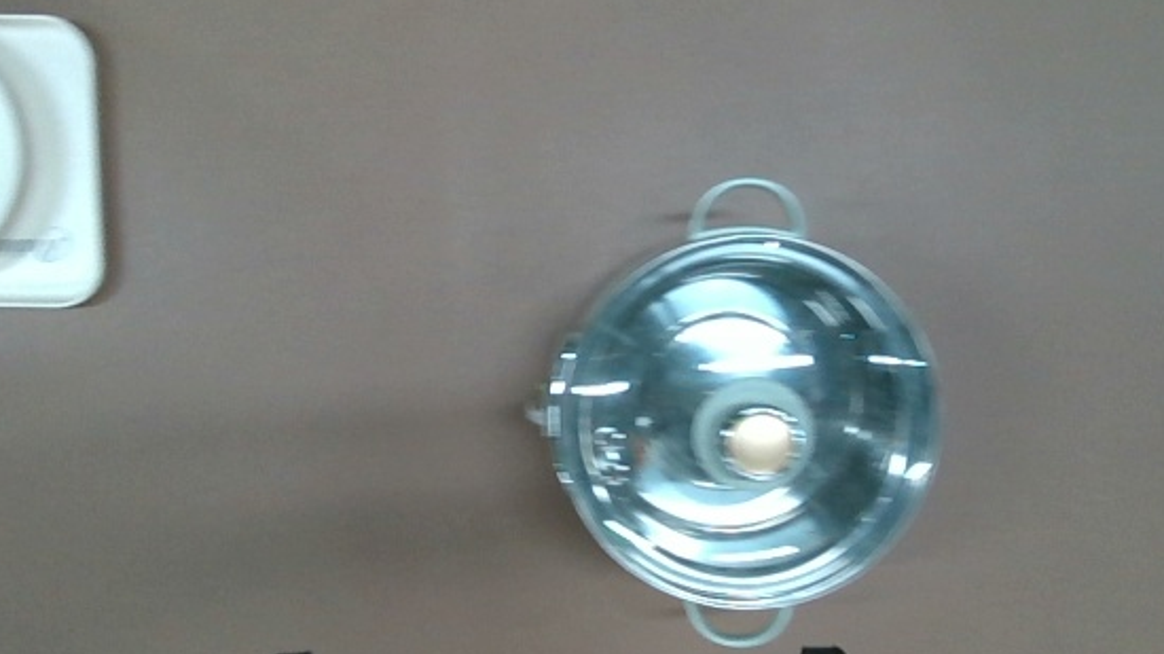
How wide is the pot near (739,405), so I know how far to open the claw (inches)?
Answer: 9.9 in
